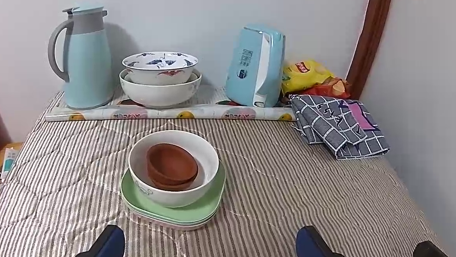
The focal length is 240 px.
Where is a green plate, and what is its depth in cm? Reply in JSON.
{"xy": [189, 215], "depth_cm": 31.7}
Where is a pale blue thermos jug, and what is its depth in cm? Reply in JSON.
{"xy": [87, 67], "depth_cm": 45.3}
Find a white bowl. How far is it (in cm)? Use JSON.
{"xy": [206, 157], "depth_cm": 34.6}
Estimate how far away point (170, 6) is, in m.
0.520
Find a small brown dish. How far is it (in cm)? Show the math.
Pixel: (171, 167)
Endpoints: (146, 167), (198, 167)
Apparent size = 198 - 146 = 52 px
True size ~ 7.3 cm
Distance from the camera = focal length * true size / apparent size = 240 * 7.3 / 52 = 33.7 cm
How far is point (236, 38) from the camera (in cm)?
61.5
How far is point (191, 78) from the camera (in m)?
0.564
